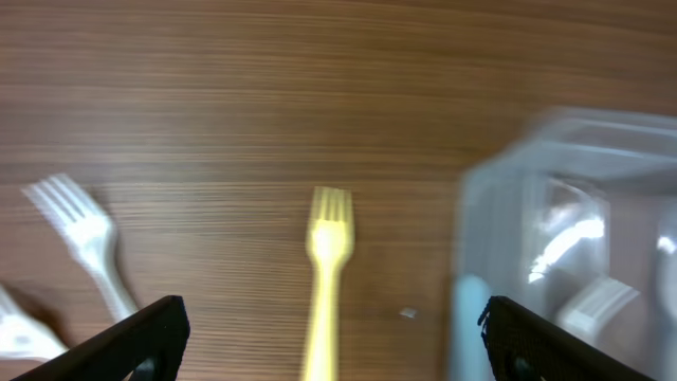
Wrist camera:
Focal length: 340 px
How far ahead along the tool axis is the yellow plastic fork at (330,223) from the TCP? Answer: Around 13.7 cm.
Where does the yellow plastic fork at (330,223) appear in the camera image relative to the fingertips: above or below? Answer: Above.
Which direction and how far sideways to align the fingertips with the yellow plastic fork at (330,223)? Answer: 0.5 cm to the left.
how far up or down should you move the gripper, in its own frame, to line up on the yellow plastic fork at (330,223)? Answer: 5.5 cm down.
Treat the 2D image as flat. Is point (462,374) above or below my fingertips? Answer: Below.
